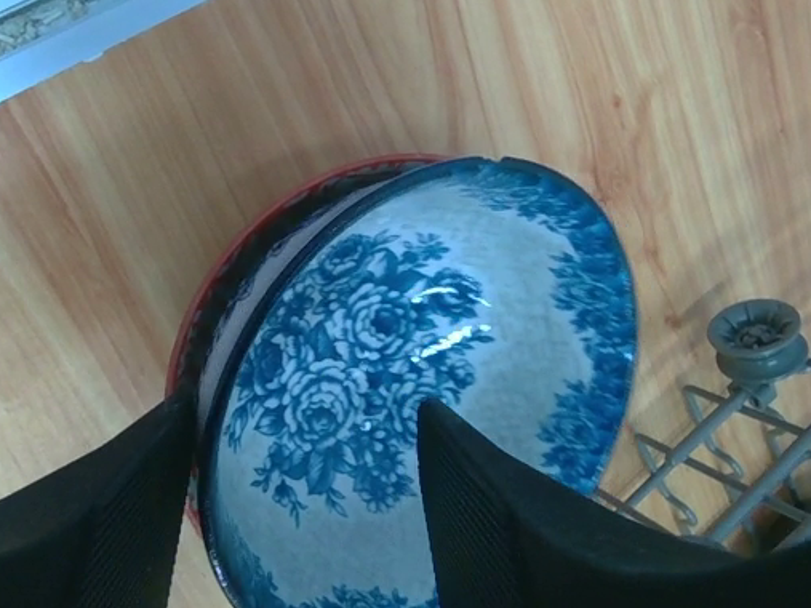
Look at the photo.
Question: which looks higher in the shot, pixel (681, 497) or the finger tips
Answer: In the shot, the finger tips appear higher than pixel (681, 497).

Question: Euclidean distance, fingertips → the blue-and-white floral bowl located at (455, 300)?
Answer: It measures 6.6 centimeters.

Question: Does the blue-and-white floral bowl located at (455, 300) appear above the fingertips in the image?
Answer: Yes.

